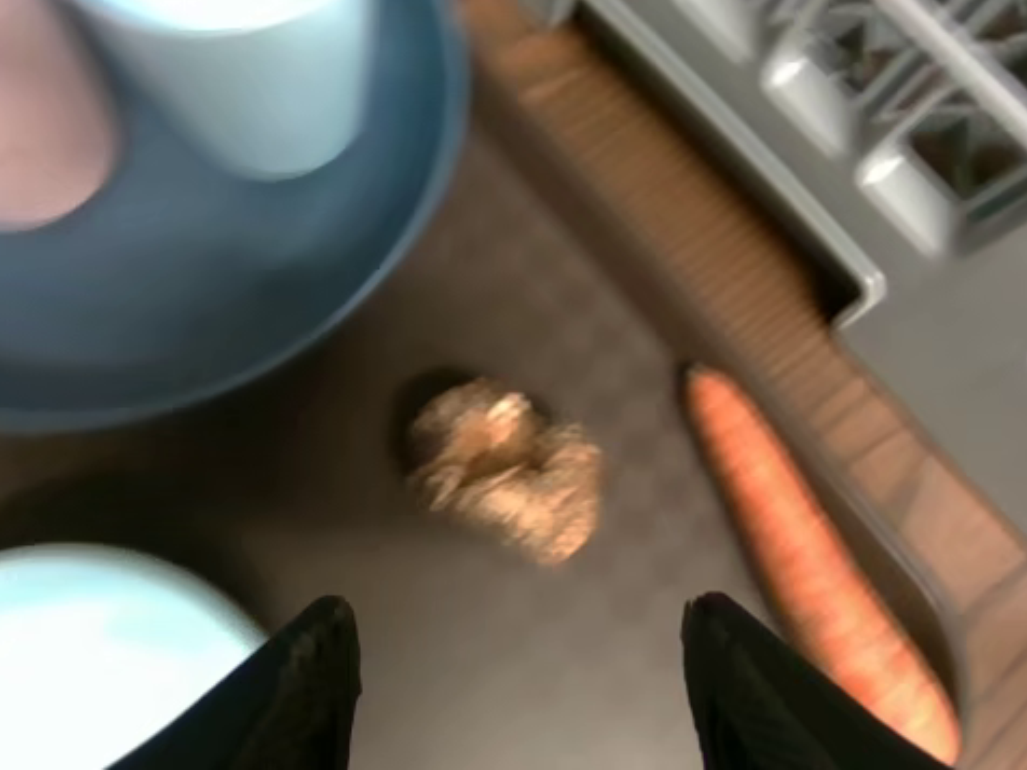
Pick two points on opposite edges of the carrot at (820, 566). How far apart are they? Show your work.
True size ≈ 2.5 cm
Edges: (776, 596), (846, 550)
Apparent size = √((846 − 776)² + (596 − 550)²) = 84 px
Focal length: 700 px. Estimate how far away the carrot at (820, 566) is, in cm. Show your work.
Distance = focal length × true size ÷ apparent size = 700 × 2.5 ÷ 84 = 20.8 cm
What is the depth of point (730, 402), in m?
0.223
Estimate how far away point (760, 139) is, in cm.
22.0
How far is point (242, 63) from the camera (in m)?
0.168
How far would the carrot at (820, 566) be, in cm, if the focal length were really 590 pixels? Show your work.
Distance = focal length × true size ÷ apparent size = 590 × 2.5 ÷ 84 = 17.6 cm
